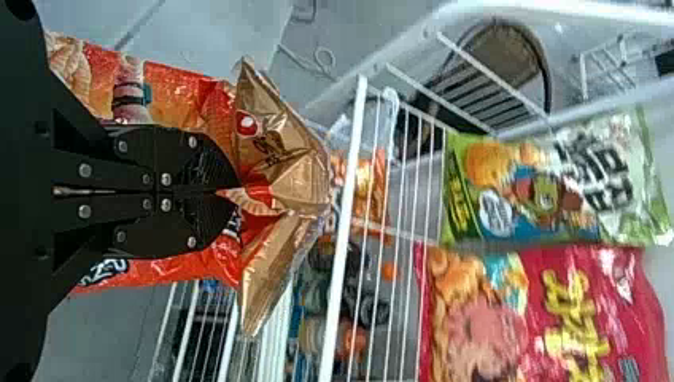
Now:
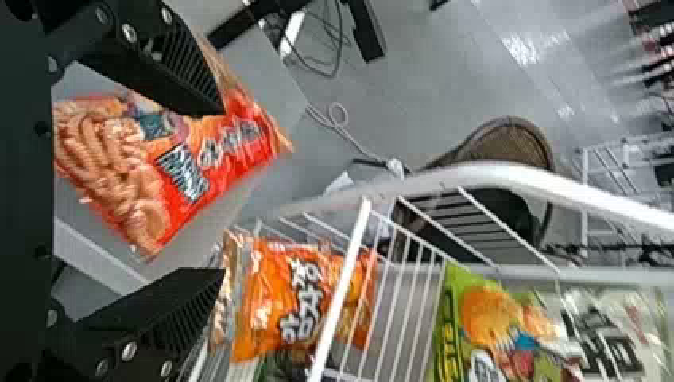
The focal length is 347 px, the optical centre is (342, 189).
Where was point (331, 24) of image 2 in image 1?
out of view
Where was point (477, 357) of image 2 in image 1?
[484, 196]
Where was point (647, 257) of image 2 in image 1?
hidden
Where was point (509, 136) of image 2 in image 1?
[496, 37]
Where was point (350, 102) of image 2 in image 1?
[334, 44]
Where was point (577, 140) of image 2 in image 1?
[572, 48]
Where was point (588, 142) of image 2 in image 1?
[584, 48]
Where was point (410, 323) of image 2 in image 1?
[425, 209]
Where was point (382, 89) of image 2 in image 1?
[364, 26]
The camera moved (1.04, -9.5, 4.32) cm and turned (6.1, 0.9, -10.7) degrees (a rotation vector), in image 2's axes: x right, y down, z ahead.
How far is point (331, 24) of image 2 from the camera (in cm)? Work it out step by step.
Match in image 1: out of view, so can't triangulate
Estimated depth ≈ 169.3 cm
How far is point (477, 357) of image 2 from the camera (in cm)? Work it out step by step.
Match in image 1: (484, 196)
Lens distortion: small
Corrected for the turn = (484, 196) rotated by (-6.1, -0.9, 10.7) degrees = (472, 259)
Parallax in y = 259 − 357 = -98 px
Pixels from centre = 259 − 189 = 70 px
Depth = (focal length × move down − pixels from centre × move ahead) / parallax = (347 × (-9.5) − 70 × 4.32) / (-98) = (-3296.5 − 302.4) / (-98) = -3598.9 / (-98) = 36.7 cm
